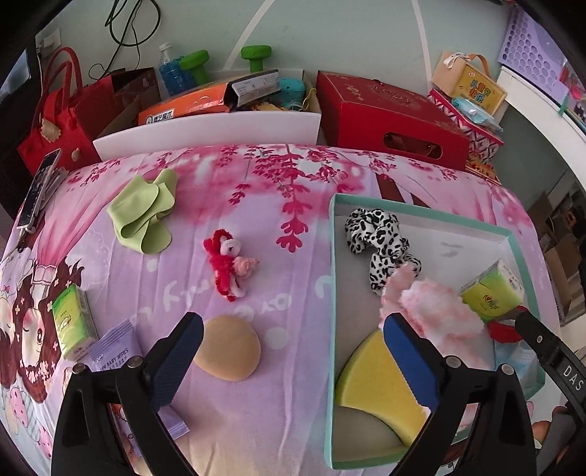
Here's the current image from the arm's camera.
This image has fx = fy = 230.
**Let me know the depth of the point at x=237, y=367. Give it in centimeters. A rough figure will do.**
14

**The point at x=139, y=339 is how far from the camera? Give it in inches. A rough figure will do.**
6

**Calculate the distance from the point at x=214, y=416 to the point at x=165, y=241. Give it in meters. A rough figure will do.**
0.16

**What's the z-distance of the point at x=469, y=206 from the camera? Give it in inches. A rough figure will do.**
10

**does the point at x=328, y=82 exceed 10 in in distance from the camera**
yes

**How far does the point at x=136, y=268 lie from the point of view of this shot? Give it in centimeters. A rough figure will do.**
18

